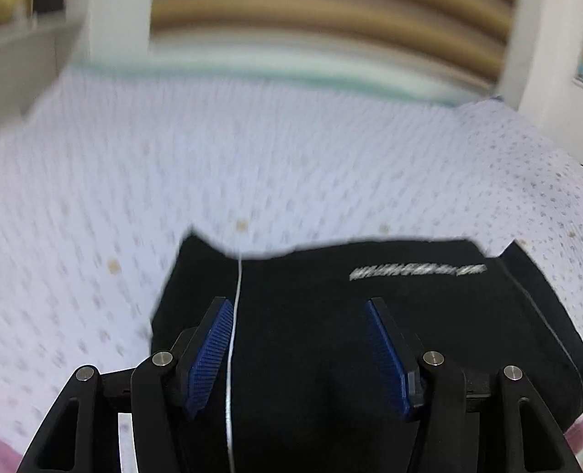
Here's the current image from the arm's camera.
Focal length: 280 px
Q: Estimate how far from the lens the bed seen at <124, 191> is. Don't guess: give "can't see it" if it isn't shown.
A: 43.0 cm
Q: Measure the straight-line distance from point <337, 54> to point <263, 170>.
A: 65.9 cm
